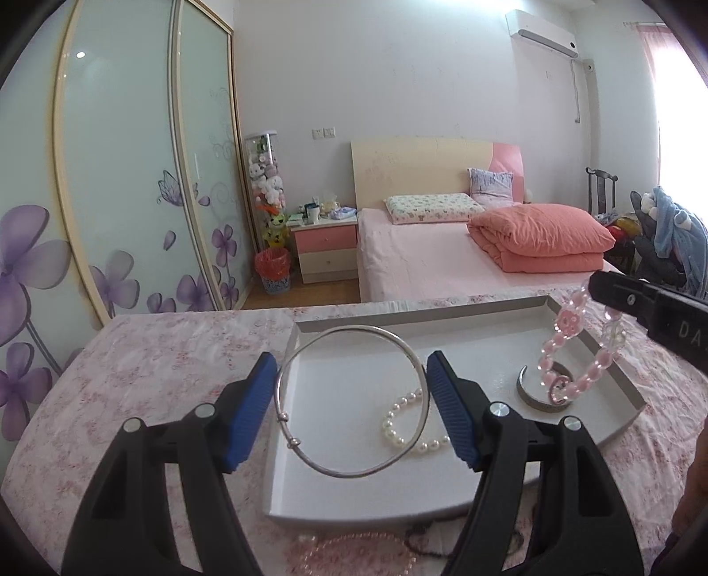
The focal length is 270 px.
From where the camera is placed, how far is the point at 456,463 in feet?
0.55

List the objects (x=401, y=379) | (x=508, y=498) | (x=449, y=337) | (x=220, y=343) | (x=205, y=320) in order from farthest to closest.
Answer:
(x=205, y=320), (x=220, y=343), (x=449, y=337), (x=401, y=379), (x=508, y=498)

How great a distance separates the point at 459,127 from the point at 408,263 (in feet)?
4.96

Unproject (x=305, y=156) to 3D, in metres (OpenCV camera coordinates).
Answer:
(-0.373, -1.051, 1.949)

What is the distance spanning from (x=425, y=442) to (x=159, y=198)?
54.70 inches

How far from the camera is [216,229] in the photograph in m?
1.55

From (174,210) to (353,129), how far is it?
1.44 meters

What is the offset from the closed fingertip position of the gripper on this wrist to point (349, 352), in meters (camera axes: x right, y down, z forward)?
(-0.004, 0.034, 0.163)

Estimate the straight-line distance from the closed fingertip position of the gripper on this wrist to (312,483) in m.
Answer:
0.12

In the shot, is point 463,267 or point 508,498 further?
point 463,267

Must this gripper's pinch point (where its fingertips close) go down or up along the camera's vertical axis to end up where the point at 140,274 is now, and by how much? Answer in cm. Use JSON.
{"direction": "up", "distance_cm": 9.7}

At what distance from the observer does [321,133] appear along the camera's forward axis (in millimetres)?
1869

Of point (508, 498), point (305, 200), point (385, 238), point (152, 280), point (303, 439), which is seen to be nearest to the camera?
point (508, 498)

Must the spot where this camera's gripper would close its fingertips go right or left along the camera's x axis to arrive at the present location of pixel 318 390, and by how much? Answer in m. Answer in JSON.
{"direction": "left", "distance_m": 0.032}

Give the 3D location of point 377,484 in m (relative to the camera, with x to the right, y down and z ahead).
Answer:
(0.018, 0.142, 0.161)

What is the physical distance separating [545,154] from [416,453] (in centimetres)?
287.2

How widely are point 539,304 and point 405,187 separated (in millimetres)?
1905

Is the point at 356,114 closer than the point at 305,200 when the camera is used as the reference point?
Yes

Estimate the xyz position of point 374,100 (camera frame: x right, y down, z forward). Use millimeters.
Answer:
(166, -1467, 1749)

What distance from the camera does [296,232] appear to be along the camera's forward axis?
188.5 cm

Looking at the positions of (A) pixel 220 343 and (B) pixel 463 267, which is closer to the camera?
(A) pixel 220 343

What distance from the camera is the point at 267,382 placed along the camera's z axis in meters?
0.11

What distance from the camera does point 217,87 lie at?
1366mm

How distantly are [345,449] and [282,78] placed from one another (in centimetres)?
235.7

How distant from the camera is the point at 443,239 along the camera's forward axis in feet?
4.74

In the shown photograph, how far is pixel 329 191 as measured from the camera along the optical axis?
209.1 centimetres

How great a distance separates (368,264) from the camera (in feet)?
4.31
